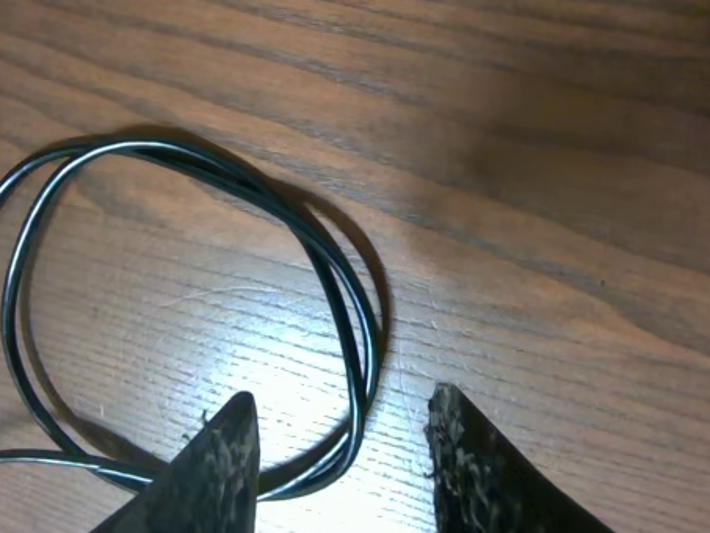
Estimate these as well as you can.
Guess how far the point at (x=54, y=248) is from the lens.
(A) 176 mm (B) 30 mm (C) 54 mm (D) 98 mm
A

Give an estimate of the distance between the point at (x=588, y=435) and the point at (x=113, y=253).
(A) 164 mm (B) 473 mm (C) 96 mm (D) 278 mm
A

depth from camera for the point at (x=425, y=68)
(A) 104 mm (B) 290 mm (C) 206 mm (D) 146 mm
D

